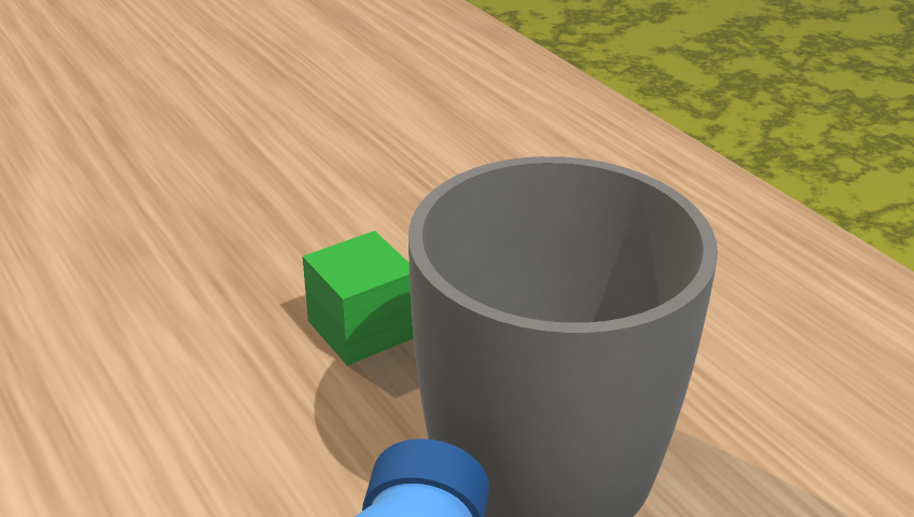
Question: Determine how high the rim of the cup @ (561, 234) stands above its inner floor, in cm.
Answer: roughly 7.8 cm

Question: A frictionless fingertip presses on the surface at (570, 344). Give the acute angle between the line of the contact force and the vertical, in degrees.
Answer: roughly 90 degrees

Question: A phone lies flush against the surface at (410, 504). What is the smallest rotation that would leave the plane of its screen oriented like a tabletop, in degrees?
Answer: roughly 31 degrees

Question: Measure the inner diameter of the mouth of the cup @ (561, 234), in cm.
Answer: roughly 7.1 cm

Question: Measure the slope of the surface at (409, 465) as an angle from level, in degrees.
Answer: roughly 15 degrees

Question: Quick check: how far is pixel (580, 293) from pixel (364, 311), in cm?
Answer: roughly 7.0 cm

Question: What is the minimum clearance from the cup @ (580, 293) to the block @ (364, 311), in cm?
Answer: roughly 3.2 cm

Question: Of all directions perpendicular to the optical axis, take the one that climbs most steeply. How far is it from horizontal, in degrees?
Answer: roughly 54 degrees

